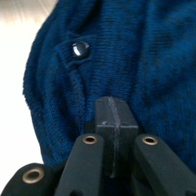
Tell me the width of the dark button at pixel (80, 49) in the real world. [meters] 0.011
Estimate the camera's range to the dark button at pixel (80, 49). [meters] 0.128
